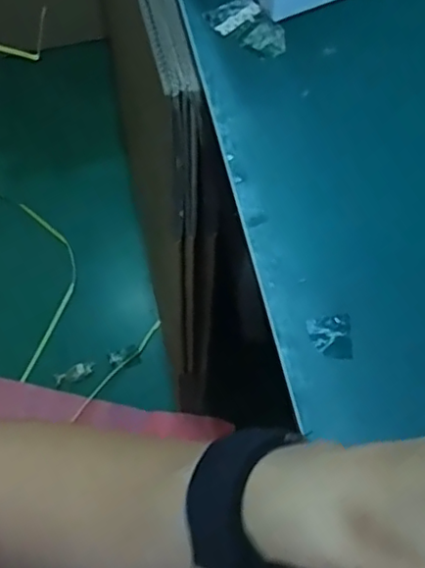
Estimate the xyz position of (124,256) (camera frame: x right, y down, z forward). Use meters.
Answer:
(-0.188, -0.059, 1.343)

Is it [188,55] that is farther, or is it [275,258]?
[188,55]

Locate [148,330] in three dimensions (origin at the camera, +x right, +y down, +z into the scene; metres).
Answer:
(-0.125, 0.090, 1.223)

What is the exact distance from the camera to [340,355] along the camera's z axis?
354 millimetres

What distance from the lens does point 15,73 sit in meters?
1.57

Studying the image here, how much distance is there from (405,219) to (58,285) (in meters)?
0.94

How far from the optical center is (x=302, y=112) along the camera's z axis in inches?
17.42

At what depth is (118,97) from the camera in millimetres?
1502

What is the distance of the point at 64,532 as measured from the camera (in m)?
0.26

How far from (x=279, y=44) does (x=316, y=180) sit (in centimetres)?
13.3

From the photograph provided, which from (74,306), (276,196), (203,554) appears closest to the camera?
(203,554)

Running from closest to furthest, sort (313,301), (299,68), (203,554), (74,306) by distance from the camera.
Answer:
(203,554) → (313,301) → (299,68) → (74,306)

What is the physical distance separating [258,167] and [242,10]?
0.16m

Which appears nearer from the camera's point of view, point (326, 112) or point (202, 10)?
point (326, 112)

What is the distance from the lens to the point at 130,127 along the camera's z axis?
1.45 meters

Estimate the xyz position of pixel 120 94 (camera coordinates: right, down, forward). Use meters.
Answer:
(-0.219, -0.453, 1.502)

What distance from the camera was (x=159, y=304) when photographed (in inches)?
48.71

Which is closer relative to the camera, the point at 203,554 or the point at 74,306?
the point at 203,554

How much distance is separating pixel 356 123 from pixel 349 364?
0.18 metres

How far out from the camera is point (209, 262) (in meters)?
0.71

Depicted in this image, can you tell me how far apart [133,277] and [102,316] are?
4.21 inches

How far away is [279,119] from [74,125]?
1.19 m

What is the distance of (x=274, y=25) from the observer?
49.2 cm
